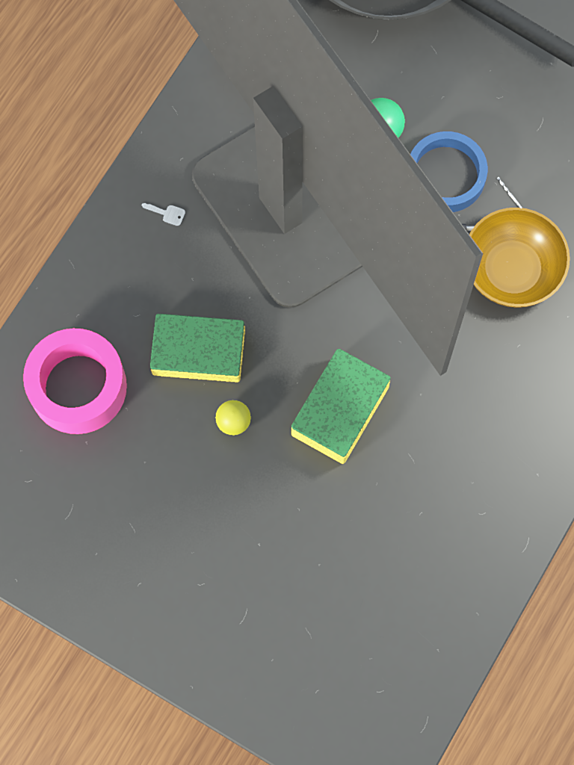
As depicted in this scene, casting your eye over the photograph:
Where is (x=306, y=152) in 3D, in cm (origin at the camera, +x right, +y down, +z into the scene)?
(2.0, -24.4, 173.2)

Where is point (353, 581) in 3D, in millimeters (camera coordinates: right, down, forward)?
(74, 223, 1828)

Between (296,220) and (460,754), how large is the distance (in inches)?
44.57

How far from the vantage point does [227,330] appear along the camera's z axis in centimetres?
187.9

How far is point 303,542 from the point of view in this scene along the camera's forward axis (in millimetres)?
1841

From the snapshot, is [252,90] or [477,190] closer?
[252,90]

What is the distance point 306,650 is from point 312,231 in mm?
492

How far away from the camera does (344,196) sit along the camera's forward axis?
1692mm

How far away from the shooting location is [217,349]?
6.143 feet

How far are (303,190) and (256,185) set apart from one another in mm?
56

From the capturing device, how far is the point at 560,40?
6.341 feet

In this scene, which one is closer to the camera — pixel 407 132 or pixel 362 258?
pixel 362 258

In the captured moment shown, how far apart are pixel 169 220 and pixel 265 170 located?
0.561ft

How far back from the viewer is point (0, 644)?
2.72 m

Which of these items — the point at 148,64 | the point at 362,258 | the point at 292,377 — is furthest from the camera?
the point at 148,64

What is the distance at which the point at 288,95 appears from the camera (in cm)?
166.6

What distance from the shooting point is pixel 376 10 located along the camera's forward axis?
2.02m

